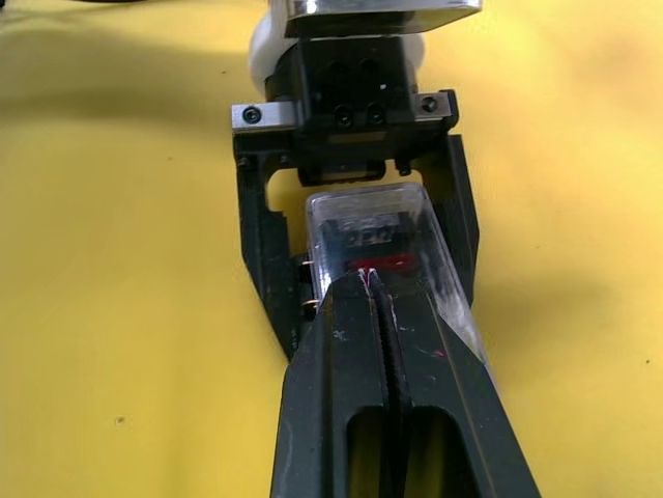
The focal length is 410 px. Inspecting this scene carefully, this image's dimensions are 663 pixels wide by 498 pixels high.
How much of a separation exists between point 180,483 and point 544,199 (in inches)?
6.45

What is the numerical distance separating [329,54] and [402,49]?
2.3cm

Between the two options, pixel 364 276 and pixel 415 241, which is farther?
pixel 415 241

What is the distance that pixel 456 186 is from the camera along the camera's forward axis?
0.437 ft

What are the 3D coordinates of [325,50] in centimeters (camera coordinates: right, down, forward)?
(-0.2, -5.8, 11.7)

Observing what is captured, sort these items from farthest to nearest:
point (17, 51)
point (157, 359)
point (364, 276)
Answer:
point (17, 51) → point (157, 359) → point (364, 276)

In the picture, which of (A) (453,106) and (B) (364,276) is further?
(A) (453,106)

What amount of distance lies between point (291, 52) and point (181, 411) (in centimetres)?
11.1

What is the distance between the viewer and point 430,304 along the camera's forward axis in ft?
0.244

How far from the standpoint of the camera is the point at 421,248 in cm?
12.5

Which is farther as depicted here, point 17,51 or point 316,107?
point 17,51

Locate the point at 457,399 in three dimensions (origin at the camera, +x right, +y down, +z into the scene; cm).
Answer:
(1.8, 2.2, 5.8)

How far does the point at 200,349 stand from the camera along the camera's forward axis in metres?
0.127

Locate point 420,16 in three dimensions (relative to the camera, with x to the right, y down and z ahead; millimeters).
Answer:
(22, -57, 99)

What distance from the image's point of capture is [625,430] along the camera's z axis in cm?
11.9

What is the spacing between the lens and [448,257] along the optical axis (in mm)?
122

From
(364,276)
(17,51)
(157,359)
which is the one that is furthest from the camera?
(17,51)

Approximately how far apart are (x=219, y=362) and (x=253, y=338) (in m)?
0.012

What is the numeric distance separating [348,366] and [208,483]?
0.239 ft

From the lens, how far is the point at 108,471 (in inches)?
4.27

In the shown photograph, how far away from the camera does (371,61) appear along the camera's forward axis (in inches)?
4.74

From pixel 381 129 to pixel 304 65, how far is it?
29mm

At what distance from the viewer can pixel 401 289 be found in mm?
78
